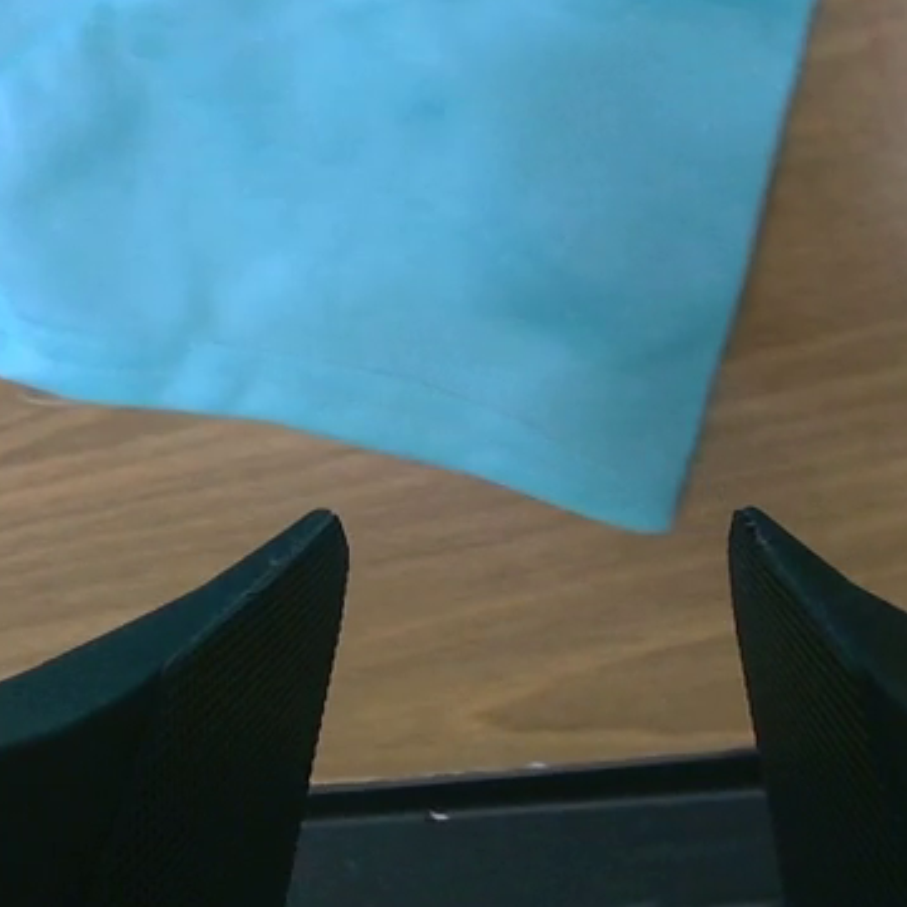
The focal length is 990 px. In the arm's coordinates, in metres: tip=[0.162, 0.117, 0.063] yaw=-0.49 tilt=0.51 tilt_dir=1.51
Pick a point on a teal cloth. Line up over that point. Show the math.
Teal cloth: at (340, 116)
Going straight down, the gripper lands at: (599, 400)
Gap right in the picture ~ -0.048 m
Gap up in the picture ~ 0.054 m
Picture right, in the arm's axes = (cos(yaw), sin(yaw)) = (cos(-0.49), sin(-0.49)) = (0.882, -0.471)
Picture up, in the arm's axes = (-sin(yaw), cos(yaw)) = (0.471, 0.882)
Move = gap right * picture right + gap up * picture up = -0.048 * (0.882, -0.471) + 0.054 * (0.471, 0.882) = (-0.017, 0.070) m
Target = tip + move = (0.162, 0.117) + (-0.017, 0.070) = (0.145, 0.187) m
Length of the move = sqrt((-0.017)**2 + 0.070**2) = 0.072 m
Lined up before moving (within 0.02 m)? 0.072 >= 0.02, so no
